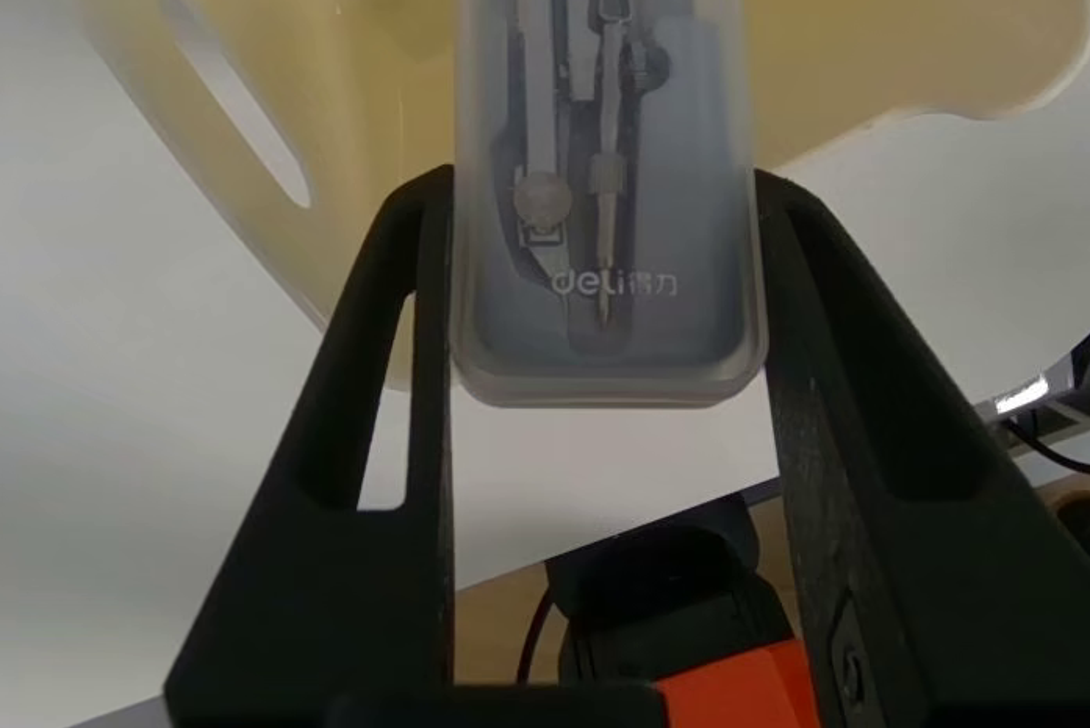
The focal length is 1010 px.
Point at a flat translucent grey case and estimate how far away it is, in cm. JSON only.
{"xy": [607, 57], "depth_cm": 11.7}
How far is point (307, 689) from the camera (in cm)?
6.7
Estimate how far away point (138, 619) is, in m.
0.362
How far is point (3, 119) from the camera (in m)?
0.267
